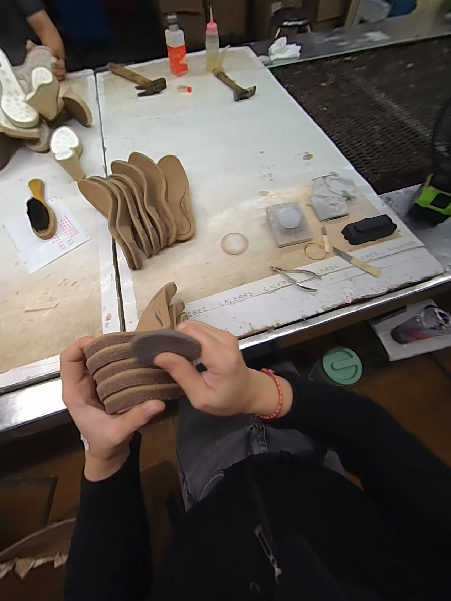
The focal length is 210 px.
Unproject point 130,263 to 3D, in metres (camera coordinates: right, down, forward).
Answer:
(-0.193, -0.075, 0.433)

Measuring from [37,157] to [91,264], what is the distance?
471 millimetres

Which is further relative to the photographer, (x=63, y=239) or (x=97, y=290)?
(x=63, y=239)

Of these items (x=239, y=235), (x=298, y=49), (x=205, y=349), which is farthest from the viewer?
(x=298, y=49)

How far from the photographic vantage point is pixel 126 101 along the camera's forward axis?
762 millimetres

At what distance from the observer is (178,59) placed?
0.776 meters

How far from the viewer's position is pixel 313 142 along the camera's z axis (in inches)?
24.36

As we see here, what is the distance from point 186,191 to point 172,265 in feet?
0.685

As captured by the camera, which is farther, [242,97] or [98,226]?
[242,97]

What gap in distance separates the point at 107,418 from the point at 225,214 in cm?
46.7

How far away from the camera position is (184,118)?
0.688 metres

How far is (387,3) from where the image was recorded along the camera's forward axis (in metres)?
1.160

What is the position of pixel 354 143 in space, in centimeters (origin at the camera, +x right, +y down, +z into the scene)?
(40.8, -49.7, 67.8)

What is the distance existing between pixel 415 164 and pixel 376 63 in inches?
24.51

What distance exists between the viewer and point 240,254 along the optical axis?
47.5cm

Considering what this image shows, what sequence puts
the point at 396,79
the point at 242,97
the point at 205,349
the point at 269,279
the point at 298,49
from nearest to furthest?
the point at 205,349, the point at 269,279, the point at 242,97, the point at 396,79, the point at 298,49

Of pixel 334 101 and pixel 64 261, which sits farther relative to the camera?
pixel 334 101

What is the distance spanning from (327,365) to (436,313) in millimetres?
393

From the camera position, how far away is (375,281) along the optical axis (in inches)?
17.10

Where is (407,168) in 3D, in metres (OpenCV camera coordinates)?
(0.527, -0.381, 0.620)

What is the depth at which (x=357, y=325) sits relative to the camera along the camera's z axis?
4.566 ft

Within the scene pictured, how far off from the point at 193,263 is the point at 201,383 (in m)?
0.325

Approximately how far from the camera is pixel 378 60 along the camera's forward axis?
882 millimetres
